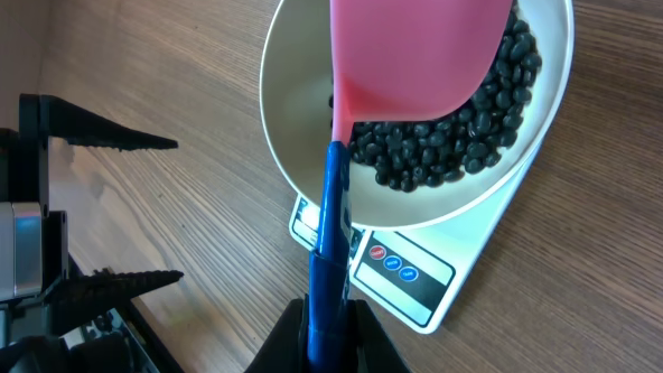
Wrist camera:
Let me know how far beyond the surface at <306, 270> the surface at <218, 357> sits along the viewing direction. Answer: ~7 centimeters.
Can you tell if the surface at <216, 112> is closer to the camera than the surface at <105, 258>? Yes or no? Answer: Yes.
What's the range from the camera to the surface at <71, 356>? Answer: ~43 centimeters.
